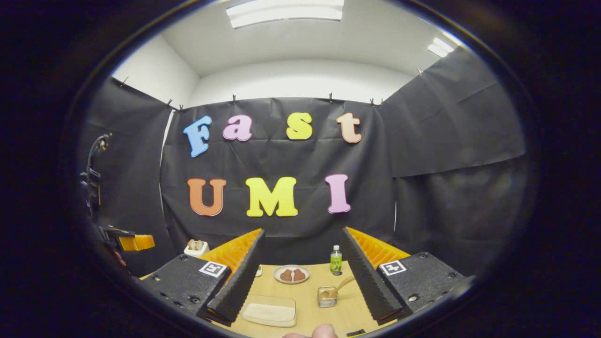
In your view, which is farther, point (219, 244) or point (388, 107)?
point (388, 107)

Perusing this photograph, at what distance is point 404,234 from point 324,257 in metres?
0.636

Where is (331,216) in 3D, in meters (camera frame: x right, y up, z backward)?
(0.210, -0.351, -0.987)

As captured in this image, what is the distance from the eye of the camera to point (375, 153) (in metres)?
1.089

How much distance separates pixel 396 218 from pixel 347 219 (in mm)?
410

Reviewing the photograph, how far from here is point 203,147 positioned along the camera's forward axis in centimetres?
93.3

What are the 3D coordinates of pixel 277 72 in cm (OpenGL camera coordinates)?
(-28.2, 133.8, -138.6)

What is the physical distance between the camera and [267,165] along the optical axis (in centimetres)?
102.3

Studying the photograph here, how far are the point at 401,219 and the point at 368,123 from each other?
3.046 ft

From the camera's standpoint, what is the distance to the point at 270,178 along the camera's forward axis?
101.5cm

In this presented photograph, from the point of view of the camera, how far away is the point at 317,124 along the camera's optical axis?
111.2 cm

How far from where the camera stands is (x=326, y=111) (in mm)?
1144

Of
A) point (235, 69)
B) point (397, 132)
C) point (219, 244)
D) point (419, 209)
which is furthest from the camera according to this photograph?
point (235, 69)

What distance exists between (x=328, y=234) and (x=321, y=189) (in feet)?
1.223

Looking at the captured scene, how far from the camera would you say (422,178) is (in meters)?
0.751

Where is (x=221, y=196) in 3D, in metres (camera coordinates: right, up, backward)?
(-0.559, -0.197, -0.934)

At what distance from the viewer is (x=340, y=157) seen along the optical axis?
3.547 feet

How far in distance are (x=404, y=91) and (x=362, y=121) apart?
1.695 feet

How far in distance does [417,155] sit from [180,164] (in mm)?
1705

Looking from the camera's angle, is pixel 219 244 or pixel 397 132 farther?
pixel 397 132

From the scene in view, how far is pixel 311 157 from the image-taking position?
1.065 meters

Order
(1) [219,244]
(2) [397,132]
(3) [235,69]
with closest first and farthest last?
(1) [219,244], (2) [397,132], (3) [235,69]

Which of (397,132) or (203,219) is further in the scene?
(397,132)
